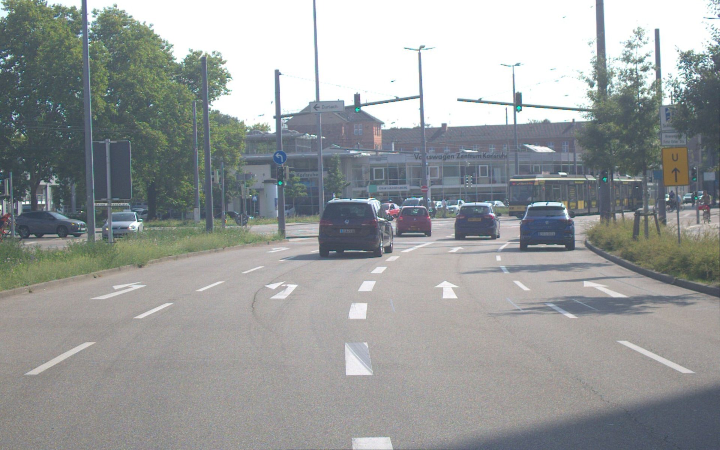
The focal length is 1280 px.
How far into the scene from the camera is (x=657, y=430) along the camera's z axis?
29.0 ft

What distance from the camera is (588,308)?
19423 mm

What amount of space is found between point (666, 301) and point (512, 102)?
34.7 metres

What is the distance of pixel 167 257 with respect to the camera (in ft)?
112

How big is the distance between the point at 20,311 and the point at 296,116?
36725 millimetres

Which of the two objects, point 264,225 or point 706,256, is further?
point 264,225

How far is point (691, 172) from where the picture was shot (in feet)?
96.9

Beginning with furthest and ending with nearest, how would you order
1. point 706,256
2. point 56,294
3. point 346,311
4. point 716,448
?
1. point 706,256
2. point 56,294
3. point 346,311
4. point 716,448

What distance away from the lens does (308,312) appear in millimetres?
18749

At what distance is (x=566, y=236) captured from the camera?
41.4 meters

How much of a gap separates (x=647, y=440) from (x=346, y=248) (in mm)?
29407

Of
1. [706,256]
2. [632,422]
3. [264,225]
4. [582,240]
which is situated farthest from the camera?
[264,225]

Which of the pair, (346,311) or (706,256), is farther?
(706,256)

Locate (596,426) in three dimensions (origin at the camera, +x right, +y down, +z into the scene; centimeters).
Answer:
(169, 144, 907)

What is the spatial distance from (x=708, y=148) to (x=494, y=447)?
55.1 ft

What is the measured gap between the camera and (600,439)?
336 inches

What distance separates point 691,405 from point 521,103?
4530 cm

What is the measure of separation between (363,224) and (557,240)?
7725mm

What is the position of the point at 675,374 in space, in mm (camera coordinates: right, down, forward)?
(2899, 1397, 11698)

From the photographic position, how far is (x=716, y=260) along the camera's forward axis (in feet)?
80.1

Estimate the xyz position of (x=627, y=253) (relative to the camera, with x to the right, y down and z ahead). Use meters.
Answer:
(7.43, 0.91, 35.35)

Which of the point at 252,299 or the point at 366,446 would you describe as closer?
the point at 366,446

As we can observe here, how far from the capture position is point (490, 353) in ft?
44.3
